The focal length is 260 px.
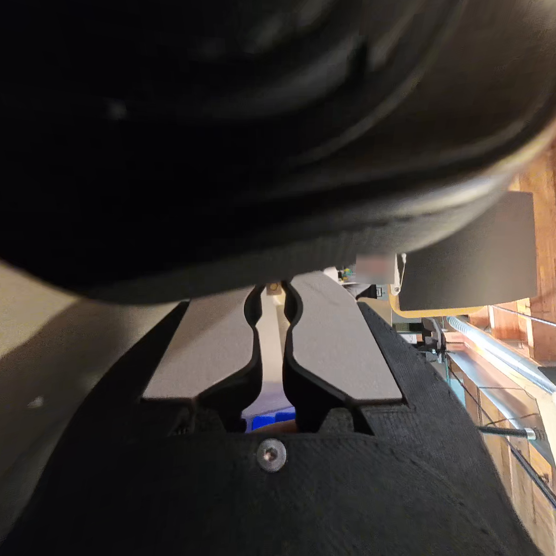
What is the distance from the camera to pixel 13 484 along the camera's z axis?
2.95 inches

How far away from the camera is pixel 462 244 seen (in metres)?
0.655

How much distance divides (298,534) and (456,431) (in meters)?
0.041

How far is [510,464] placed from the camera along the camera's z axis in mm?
4866

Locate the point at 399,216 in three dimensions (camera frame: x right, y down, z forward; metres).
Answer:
(0.018, -0.009, 0.038)

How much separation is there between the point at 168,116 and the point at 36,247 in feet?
0.093

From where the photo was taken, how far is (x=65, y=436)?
5.7 cm

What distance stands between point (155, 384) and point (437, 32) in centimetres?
8.5

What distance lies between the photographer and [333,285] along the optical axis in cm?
10.5

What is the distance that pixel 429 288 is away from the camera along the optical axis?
65.4cm

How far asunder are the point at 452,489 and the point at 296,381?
0.121 ft

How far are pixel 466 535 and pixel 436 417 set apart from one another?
0.073 ft

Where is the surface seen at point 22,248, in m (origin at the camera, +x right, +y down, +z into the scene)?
(-0.041, -0.005, 0.042)

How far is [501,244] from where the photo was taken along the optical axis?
2.204 ft

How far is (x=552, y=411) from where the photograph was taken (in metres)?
0.627

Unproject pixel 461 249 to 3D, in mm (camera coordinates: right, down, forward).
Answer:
(461, -73, 655)

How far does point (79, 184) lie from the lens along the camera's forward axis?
1.31 inches

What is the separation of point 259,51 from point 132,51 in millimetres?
17
